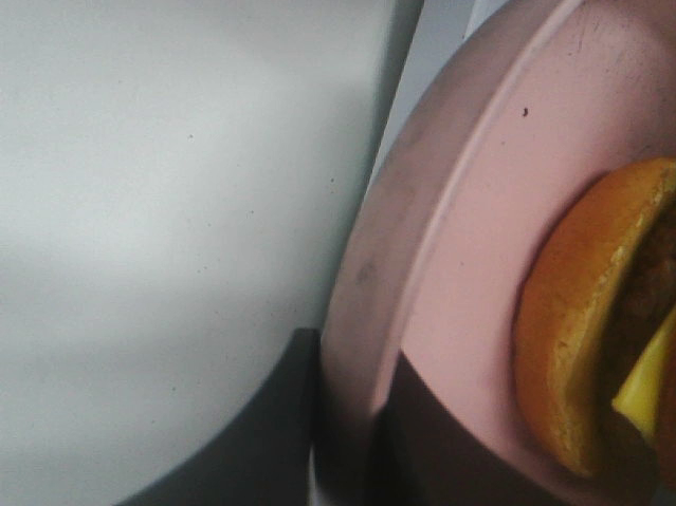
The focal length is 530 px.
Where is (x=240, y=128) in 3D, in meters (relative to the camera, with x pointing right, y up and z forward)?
(-0.036, 0.046, 0.192)

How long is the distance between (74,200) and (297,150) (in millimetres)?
84

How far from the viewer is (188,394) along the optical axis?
0.197 m

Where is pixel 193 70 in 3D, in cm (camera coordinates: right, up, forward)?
(-4.9, 6.2, 17.7)

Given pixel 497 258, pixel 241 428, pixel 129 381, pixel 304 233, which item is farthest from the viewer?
pixel 304 233

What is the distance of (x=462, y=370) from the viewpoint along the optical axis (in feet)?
0.467

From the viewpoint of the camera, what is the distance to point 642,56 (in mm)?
139

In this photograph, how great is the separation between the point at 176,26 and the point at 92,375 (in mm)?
116

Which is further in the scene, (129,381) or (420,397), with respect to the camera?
(129,381)

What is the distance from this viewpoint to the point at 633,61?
0.138 meters

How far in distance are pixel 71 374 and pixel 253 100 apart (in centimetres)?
11.0

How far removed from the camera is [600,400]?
0.479ft

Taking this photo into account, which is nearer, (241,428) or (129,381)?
(241,428)

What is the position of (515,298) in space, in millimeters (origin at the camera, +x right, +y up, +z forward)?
(50, -13, 151)

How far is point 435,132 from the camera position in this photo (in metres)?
0.087

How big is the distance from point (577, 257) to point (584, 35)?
0.057m

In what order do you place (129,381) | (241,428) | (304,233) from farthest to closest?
(304,233), (129,381), (241,428)

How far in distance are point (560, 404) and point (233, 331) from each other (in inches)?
4.58

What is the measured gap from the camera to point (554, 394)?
146 millimetres

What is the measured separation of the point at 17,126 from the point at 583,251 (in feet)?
0.525

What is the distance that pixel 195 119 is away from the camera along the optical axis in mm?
181

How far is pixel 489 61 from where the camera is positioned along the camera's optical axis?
0.087m

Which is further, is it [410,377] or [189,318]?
[189,318]
